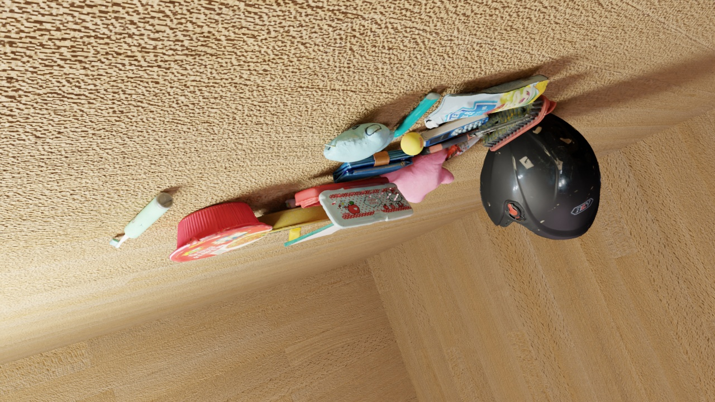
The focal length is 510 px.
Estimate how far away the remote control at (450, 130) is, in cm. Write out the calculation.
Edges: (423, 140), (488, 115)
Real size across the view ~ 12.5 cm
Size in the image = sqrt((488 - 423)**2 + (140 - 115)**2) = 70 px
Distance from the camera = focal length * real size / size in the image = 510 * 12.5 / 70 = 91.1 cm
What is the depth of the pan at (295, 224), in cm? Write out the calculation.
Edges: (270, 231), (328, 217)
Real size across the view ~ 13.7 cm
Size in the image = sqrt((328 - 270)**2 + (231 - 217)**2) = 60 px
Distance from the camera = focal length * real size / size in the image = 510 * 13.7 / 60 = 116.5 cm
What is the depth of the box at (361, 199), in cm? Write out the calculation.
Edges: (297, 204), (399, 189)
Real size across the view ~ 19.5 cm
Size in the image = sqrt((399 - 297)**2 + (204 - 189)**2) = 103 px
Distance from the camera = focal length * real size / size in the image = 510 * 19.5 / 103 = 96.6 cm
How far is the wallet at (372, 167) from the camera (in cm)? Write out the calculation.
Edges: (333, 180), (412, 156)
Real size across the view ~ 15.4 cm
Size in the image = sqrt((412 - 333)**2 + (180 - 156)**2) = 83 px
Distance from the camera = focal length * real size / size in the image = 510 * 15.4 / 83 = 94.6 cm
